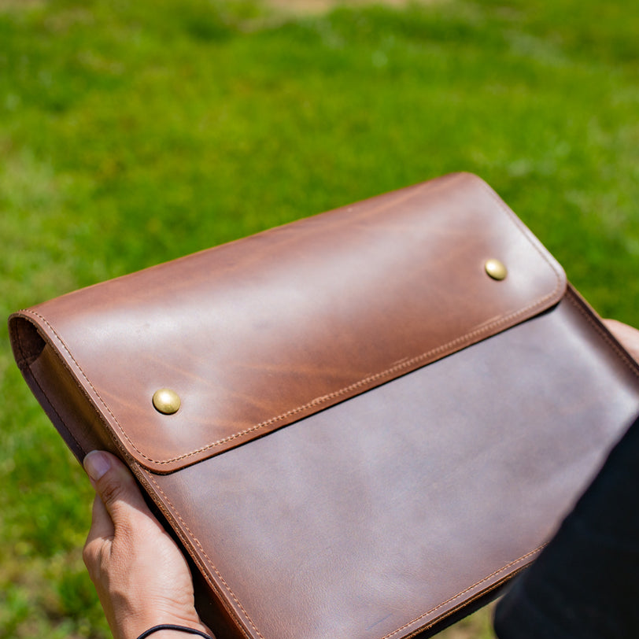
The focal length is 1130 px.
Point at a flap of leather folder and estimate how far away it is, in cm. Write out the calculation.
Position in the image: (290, 319)
Edges: (23, 370), (542, 248)
Size in the image = √((542 − 23)² + (370 − 248)²) = 533 px
Actual size ≈ 39.9 cm
Distance = focal length × actual size / size in the image = 1130 × 39.9 / 533 = 84.6 cm
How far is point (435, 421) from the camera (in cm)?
85.0
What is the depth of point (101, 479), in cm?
77.9
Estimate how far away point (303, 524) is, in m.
0.775
